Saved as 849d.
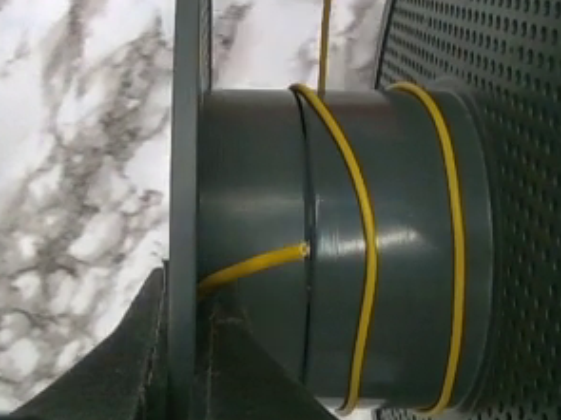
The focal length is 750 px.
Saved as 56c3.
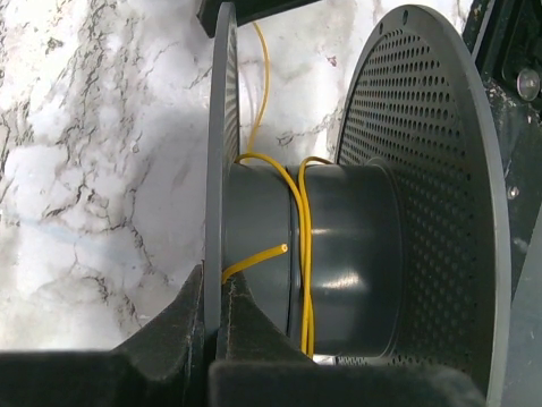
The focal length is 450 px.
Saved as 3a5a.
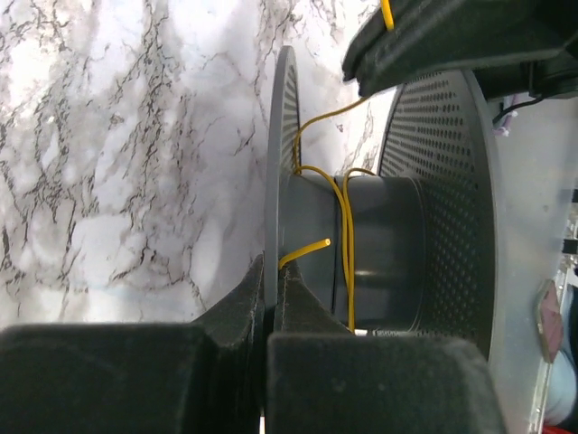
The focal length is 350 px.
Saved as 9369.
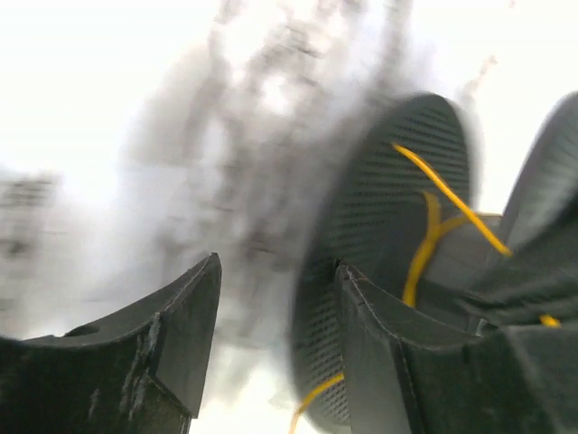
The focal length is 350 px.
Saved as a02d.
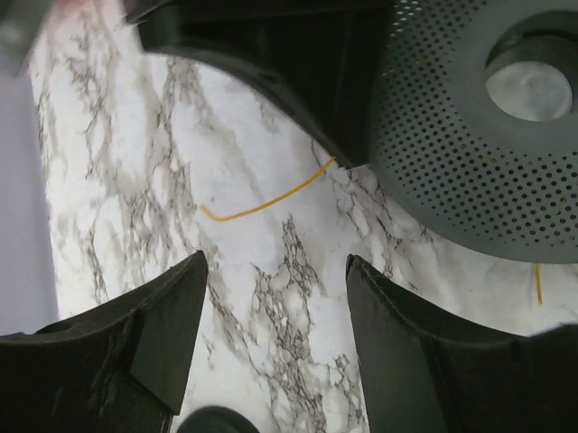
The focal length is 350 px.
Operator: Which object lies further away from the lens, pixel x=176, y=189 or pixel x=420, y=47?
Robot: Pixel x=176, y=189, it's more distant.
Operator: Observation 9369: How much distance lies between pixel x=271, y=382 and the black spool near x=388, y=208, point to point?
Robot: Around 12.0 centimetres.
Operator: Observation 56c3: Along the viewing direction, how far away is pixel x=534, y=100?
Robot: I'd say 42.7 centimetres.
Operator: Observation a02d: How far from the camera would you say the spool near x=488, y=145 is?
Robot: It's 18.6 centimetres away.
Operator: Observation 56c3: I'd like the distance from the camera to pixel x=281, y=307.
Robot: I'd say 16.0 centimetres.
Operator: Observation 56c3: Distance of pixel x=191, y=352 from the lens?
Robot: Maybe 8.0 centimetres.
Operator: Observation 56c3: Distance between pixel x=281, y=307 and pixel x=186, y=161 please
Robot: roughly 14.2 centimetres
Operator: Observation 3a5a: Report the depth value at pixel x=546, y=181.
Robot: Maybe 63.5 centimetres.
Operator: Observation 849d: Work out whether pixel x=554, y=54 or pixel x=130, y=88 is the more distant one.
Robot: I'd go with pixel x=130, y=88.
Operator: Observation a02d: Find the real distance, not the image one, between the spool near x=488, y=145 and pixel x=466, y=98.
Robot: Roughly 2.8 centimetres in a straight line.
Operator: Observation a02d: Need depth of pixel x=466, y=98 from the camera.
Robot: Somewhere near 19.0 centimetres.
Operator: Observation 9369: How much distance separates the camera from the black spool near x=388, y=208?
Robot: 21.0 centimetres.
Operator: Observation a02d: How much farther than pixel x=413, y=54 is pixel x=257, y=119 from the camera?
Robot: Approximately 11.6 centimetres.
